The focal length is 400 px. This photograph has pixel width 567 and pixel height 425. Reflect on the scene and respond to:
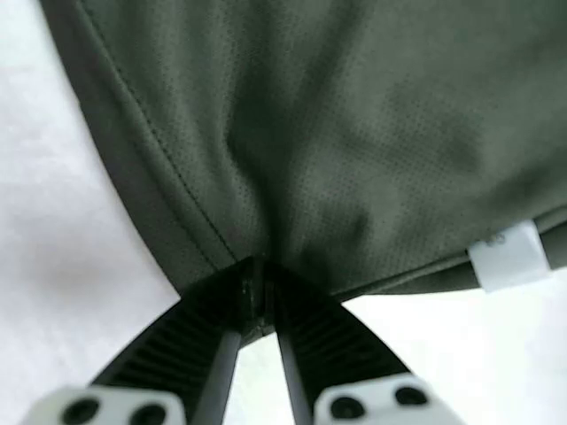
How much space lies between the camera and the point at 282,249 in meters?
0.139

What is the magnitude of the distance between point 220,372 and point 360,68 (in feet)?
0.303

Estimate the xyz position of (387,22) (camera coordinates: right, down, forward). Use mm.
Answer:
(31, -57, 119)

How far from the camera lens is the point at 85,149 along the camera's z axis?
12.9 centimetres

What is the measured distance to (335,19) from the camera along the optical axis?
0.117 metres

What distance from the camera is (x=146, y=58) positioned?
0.120m

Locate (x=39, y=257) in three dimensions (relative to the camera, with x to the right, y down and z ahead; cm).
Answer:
(-8.1, 1.5, 13.4)

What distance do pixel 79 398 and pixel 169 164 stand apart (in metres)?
0.073

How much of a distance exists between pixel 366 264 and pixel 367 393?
0.062 metres

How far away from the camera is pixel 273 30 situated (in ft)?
0.391

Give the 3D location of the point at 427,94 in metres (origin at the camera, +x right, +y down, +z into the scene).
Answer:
(0.044, -0.037, 0.124)

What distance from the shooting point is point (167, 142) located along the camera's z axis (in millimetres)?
126

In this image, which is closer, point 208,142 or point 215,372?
point 215,372

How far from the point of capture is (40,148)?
127 mm

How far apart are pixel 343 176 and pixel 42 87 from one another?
0.319 ft

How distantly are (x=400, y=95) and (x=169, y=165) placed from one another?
75mm

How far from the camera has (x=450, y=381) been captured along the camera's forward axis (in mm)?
186

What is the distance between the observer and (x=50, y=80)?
123mm

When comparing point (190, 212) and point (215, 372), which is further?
point (190, 212)

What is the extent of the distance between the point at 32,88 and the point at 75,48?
0.019m
